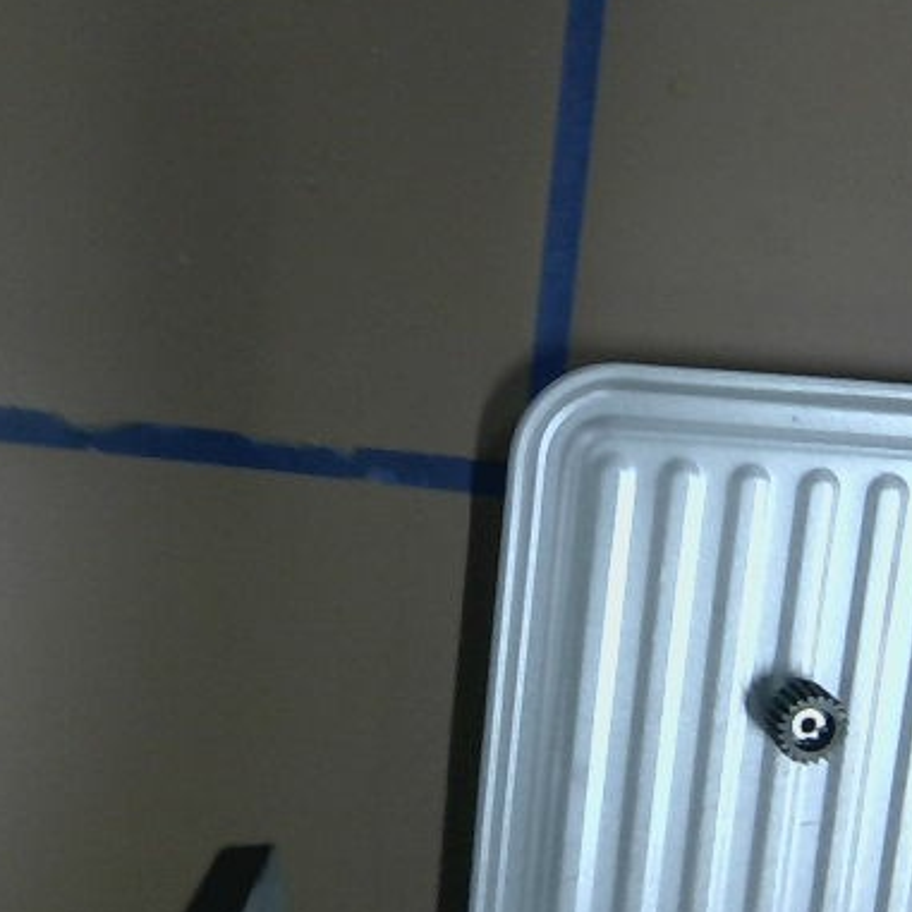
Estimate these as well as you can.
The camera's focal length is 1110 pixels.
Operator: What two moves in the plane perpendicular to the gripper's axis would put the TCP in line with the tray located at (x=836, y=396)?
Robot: Right 7.3 cm, up 6.0 cm.
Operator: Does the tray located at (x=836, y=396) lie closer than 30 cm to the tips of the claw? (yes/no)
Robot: Yes.
